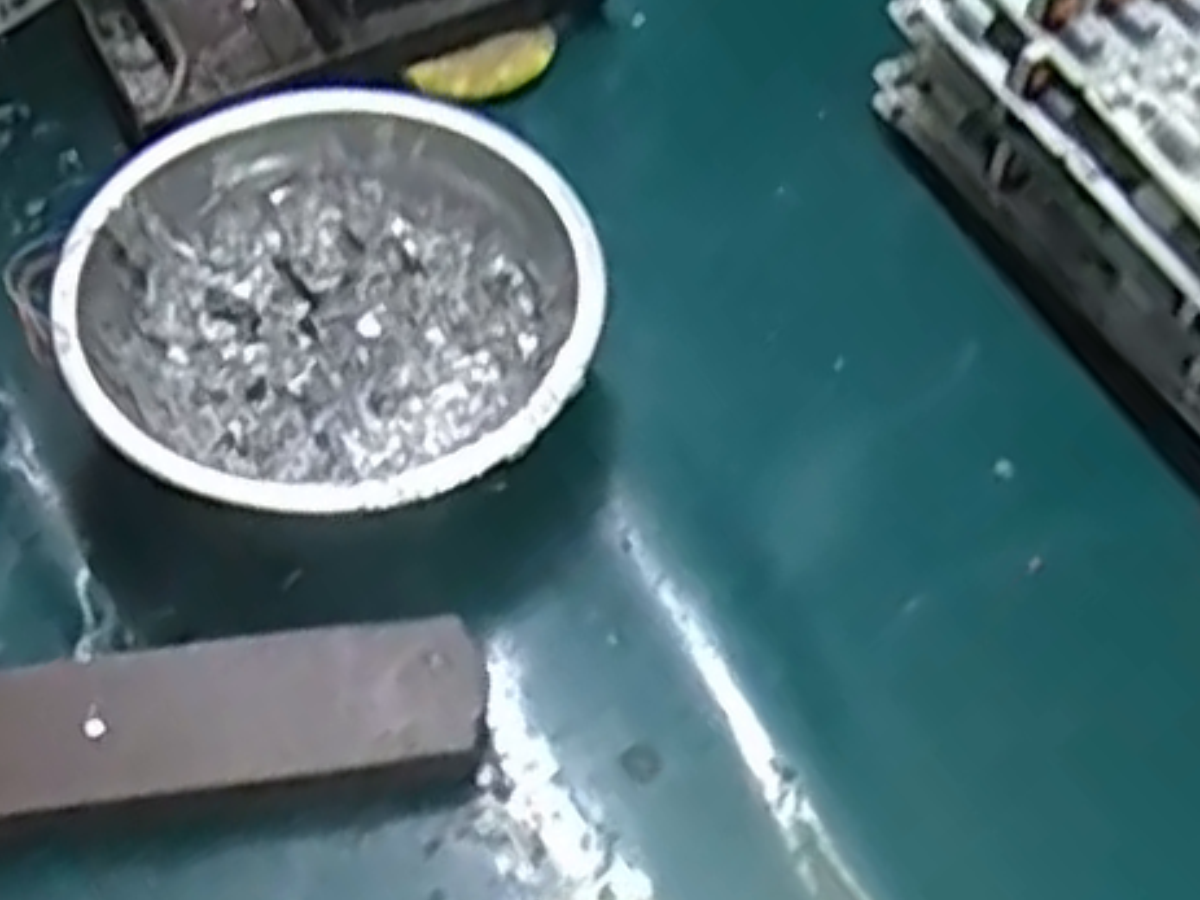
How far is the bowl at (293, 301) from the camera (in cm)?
39.6
